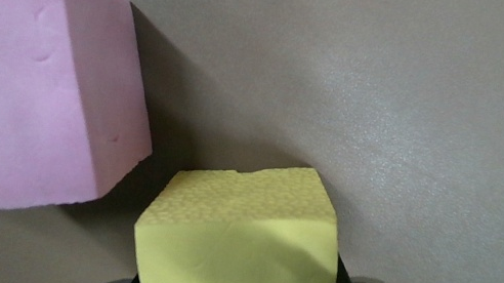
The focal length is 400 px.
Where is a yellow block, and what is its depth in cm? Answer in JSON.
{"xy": [238, 247], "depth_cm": 11.5}
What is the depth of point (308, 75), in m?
0.168
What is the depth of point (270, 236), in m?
0.116
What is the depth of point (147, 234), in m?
0.114
